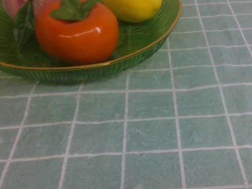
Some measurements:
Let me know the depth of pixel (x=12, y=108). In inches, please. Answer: The depth is 13.5 in.
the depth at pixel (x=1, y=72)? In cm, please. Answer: I'd estimate 39.6 cm.
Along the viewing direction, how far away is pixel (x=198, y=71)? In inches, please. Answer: Somewhere near 14.0 in.
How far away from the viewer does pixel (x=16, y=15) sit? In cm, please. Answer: Depth: 43.3 cm.
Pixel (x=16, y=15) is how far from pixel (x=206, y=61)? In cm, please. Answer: roughly 23.8 cm
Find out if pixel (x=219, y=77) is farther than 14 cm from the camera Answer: Yes
